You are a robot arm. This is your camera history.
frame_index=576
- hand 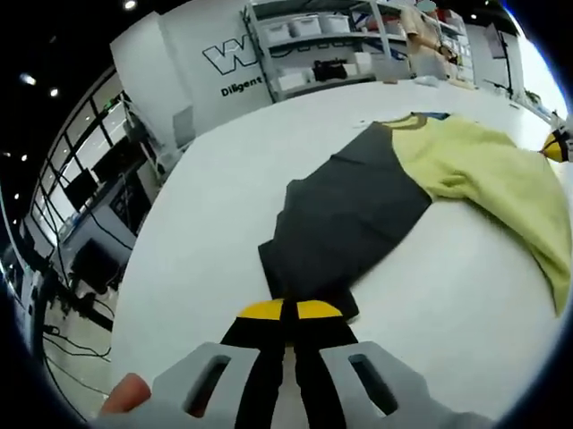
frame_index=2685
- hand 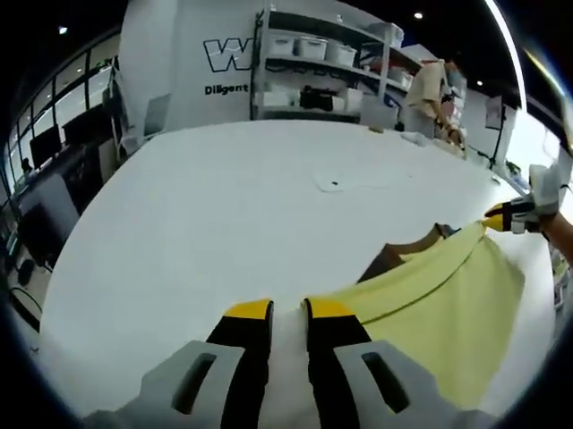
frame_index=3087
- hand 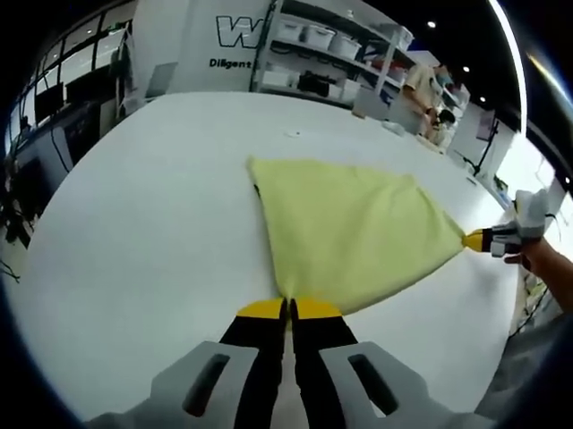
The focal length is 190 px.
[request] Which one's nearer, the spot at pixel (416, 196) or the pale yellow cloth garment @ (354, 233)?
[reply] The pale yellow cloth garment @ (354, 233).
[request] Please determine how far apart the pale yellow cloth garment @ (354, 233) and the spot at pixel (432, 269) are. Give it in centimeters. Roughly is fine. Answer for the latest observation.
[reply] 12 centimeters.
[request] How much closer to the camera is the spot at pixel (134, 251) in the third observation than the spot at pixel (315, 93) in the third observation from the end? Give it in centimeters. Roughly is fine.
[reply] 64 centimeters.
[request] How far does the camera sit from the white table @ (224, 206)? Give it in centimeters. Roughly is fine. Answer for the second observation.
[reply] 24 centimeters.
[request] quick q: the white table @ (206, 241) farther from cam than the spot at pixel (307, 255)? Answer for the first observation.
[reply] Yes.
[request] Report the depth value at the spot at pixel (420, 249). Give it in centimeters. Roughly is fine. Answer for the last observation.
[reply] 18 centimeters.
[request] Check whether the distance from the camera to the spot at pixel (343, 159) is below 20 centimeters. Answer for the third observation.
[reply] No.
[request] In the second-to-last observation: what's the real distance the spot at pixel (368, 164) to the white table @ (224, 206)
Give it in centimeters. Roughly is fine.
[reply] 33 centimeters.
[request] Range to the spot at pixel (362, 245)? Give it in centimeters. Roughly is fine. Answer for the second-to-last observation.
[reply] 20 centimeters.
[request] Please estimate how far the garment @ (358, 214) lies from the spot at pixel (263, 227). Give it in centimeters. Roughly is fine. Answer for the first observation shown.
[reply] 10 centimeters.
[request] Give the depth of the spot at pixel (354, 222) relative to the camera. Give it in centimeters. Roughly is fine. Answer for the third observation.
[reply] 19 centimeters.
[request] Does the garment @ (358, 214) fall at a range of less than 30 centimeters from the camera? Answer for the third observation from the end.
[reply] Yes.
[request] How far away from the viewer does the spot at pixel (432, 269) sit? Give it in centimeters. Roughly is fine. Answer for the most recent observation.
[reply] 18 centimeters.
